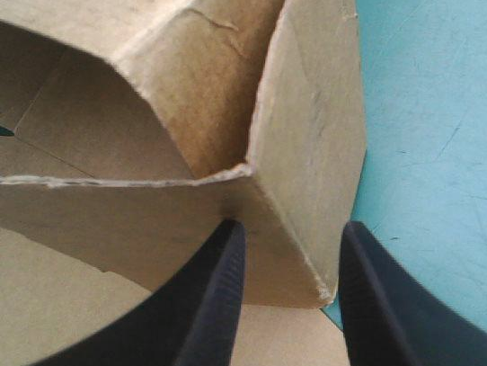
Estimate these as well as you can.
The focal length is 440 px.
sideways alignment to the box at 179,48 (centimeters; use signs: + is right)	-2.7
